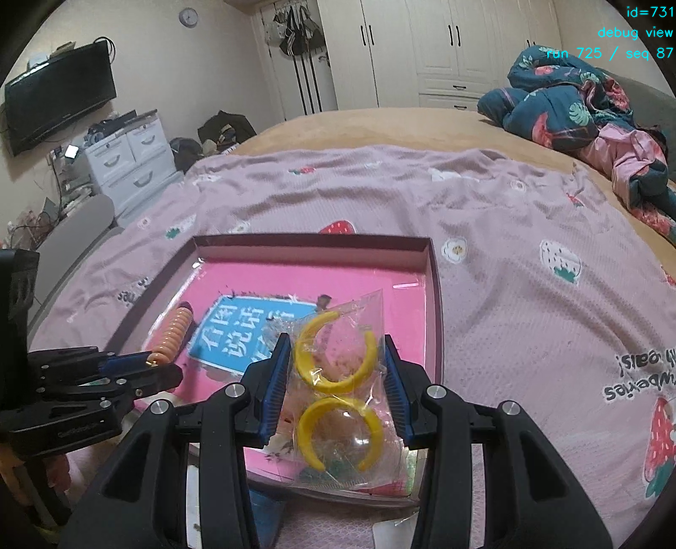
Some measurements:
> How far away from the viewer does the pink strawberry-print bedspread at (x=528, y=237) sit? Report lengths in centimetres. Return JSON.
{"answer_cm": 25.3}
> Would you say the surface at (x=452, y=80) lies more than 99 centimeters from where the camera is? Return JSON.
{"answer": true}
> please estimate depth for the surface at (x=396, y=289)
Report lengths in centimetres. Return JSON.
{"answer_cm": 24.8}
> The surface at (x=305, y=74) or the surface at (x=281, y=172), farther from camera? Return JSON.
{"answer": "surface at (x=305, y=74)"}
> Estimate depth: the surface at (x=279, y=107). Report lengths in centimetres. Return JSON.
{"answer_cm": 275.5}
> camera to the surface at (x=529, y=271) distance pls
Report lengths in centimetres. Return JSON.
{"answer_cm": 21.1}
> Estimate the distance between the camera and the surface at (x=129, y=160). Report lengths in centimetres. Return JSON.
{"answer_cm": 94.9}
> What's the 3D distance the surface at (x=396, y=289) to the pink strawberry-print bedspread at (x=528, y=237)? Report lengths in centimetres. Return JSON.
{"answer_cm": 19.0}
